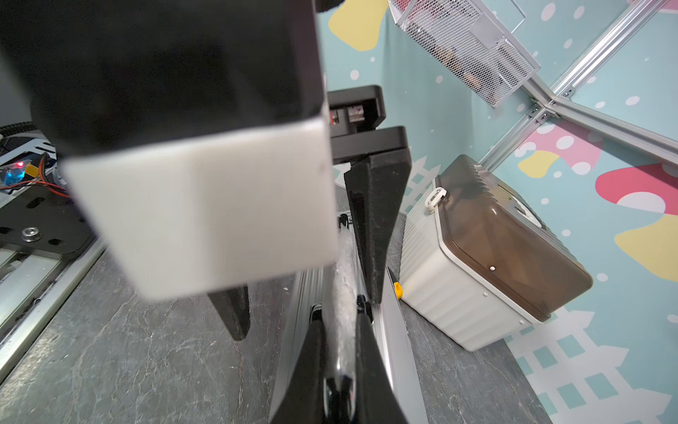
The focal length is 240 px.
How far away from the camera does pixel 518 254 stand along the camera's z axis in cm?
33.3

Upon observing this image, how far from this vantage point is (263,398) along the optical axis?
0.229m

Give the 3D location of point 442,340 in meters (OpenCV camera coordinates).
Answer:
(0.194, 0.221, 0.420)

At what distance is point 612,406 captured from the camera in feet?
1.303

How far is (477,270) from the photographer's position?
0.349m

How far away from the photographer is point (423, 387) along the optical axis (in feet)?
1.089

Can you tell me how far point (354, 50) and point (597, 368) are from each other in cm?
72.7

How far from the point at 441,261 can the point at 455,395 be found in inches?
7.19

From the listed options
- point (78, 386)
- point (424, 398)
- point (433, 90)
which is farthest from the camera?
point (433, 90)

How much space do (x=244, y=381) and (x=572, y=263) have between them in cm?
42.9

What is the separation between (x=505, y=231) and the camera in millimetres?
328

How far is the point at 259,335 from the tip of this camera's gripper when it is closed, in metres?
0.208

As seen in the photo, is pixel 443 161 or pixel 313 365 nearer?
pixel 313 365

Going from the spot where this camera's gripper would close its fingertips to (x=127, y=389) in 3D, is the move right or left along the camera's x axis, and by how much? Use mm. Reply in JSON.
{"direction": "left", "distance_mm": 164}

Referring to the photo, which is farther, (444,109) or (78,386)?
(444,109)

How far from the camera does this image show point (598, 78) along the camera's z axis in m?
0.557

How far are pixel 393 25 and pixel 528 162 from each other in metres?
0.483

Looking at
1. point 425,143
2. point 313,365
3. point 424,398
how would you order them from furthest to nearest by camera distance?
point 425,143 > point 424,398 > point 313,365

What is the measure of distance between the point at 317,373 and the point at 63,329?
25.3 cm

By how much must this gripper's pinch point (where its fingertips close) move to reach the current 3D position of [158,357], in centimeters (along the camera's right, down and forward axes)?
(-15.6, 7.4, 11.5)

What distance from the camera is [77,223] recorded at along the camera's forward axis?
240mm

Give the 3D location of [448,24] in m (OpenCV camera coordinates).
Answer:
(0.181, -0.267, 0.373)

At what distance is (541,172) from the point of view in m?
0.599

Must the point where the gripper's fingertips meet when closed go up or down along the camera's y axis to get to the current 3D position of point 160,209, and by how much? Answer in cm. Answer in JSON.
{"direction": "up", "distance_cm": 5.0}

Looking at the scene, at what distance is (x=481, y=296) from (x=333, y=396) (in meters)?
0.385

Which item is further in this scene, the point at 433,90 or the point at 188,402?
the point at 433,90

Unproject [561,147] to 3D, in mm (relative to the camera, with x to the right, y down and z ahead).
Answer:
(558, -132, 578)
